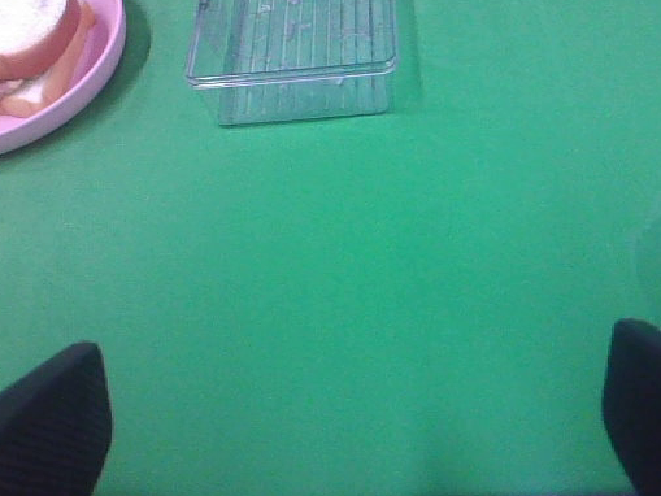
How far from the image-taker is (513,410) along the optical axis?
323 mm

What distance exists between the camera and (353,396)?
1.102 feet

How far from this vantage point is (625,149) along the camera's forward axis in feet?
1.291

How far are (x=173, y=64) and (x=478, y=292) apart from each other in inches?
11.13

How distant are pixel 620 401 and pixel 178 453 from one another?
26.2cm

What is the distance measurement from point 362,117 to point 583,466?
0.246 meters

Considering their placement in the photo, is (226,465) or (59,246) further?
(59,246)

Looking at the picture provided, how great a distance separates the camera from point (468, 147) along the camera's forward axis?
0.408 metres

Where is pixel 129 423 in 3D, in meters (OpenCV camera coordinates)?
(-0.103, 0.090, 0.344)

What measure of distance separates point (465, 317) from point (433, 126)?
0.136 metres

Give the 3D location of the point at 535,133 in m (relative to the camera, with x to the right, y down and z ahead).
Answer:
(0.131, -0.073, 0.408)

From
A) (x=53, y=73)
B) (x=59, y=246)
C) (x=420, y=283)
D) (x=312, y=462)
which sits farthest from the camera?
(x=53, y=73)

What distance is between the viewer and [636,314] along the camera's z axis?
1.115 ft

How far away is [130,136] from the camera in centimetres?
44.6

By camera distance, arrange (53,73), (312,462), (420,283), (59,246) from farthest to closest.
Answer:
(53,73) > (59,246) > (420,283) > (312,462)

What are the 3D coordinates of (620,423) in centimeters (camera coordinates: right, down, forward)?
(5.1, 3.1, 11.6)

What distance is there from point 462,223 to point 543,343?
83 mm

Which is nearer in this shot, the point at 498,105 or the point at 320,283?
the point at 320,283

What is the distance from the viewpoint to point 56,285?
1.286 ft

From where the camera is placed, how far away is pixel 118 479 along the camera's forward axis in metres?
0.330

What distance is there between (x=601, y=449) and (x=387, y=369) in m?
0.107

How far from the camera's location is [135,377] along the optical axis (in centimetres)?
35.6

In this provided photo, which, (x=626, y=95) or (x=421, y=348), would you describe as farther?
(x=626, y=95)
